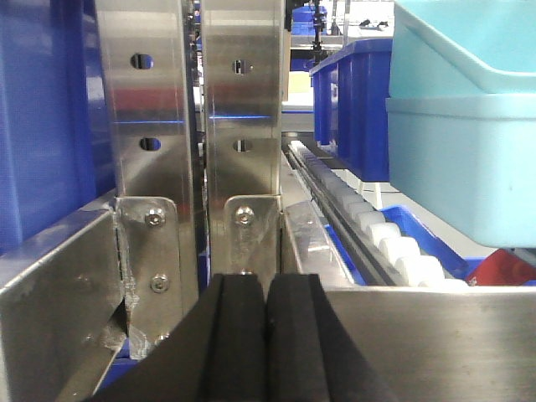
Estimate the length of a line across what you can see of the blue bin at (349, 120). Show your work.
Real size ≈ 17.3 cm
Endpoints: (348, 168), (351, 43)
Size in the image = √((351 − 348)² + (168 − 43)²) = 125 px
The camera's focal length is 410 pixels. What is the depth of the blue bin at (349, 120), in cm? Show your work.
Distance from the camera = focal length × real size ÷ size in the image = 410 × 17.3 ÷ 125 = 56.7 cm
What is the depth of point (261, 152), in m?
0.262
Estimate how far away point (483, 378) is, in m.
0.159
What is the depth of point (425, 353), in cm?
15.8
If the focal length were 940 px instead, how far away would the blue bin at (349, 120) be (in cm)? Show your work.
Distance from the camera = focal length × real size ÷ size in the image = 940 × 17.3 ÷ 125 = 130.1 cm
